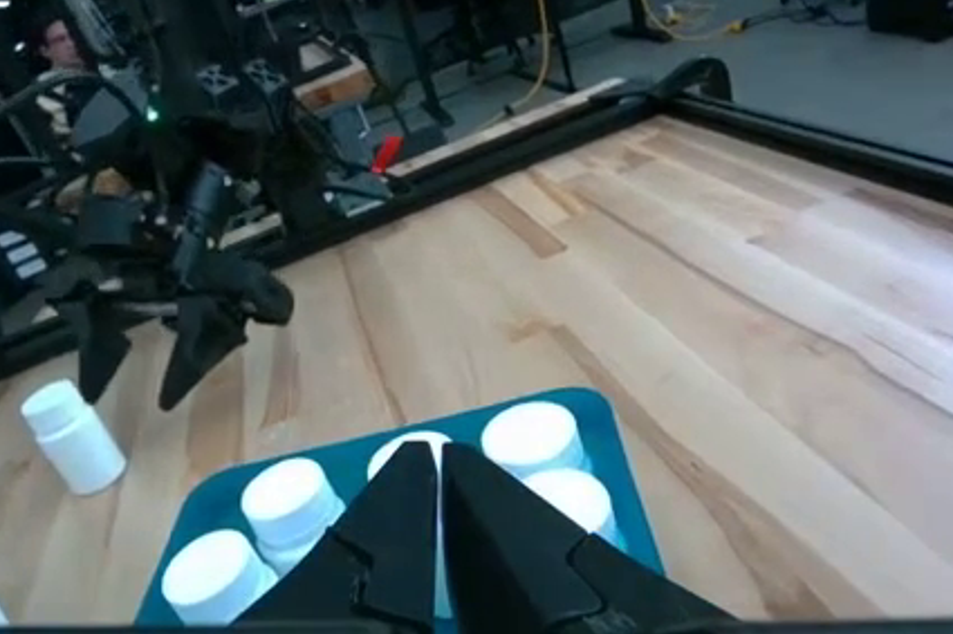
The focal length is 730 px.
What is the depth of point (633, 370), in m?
0.399
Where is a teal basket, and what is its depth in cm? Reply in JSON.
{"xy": [214, 502], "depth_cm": 32.2}
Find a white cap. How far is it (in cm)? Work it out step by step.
Location: (218, 576)
Endpoints: (176, 609), (251, 550)
Apparent size = sqrt((251 - 176)^2 + (609 - 550)^2) = 95 px
True size: about 3.3 cm
Depth = focal length * true size / apparent size = 730 * 3.3 / 95 = 25.4 cm
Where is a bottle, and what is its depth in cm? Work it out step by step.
Location: (75, 440)
Endpoints: (41, 390), (106, 487)
Apparent size = sqrt((106 - 41)^2 + (487 - 390)^2) = 117 px
True size: about 7.6 cm
Depth = focal length * true size / apparent size = 730 * 7.6 / 117 = 47.4 cm
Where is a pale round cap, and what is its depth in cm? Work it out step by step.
Location: (288, 496)
Endpoints: (249, 523), (329, 483)
Apparent size = sqrt((329 - 249)^2 + (523 - 483)^2) = 89 px
True size: about 3.5 cm
Depth = focal length * true size / apparent size = 730 * 3.5 / 89 = 28.7 cm
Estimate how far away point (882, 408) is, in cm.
31.6
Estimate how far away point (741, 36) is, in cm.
373.2
